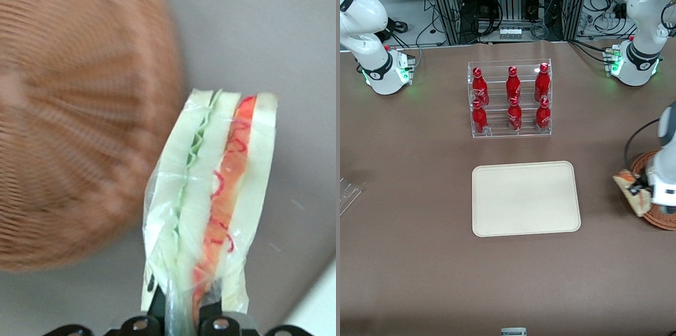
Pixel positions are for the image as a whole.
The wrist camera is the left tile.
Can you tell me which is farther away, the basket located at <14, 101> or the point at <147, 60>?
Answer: the basket located at <14, 101>
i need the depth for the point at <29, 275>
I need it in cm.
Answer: around 39.4 centimetres
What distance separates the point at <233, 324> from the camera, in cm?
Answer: around 11.4 centimetres
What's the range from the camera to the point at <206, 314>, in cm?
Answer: around 12.4 centimetres
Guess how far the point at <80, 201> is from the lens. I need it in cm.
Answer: around 34.2 centimetres
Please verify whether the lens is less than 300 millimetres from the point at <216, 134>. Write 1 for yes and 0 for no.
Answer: 1
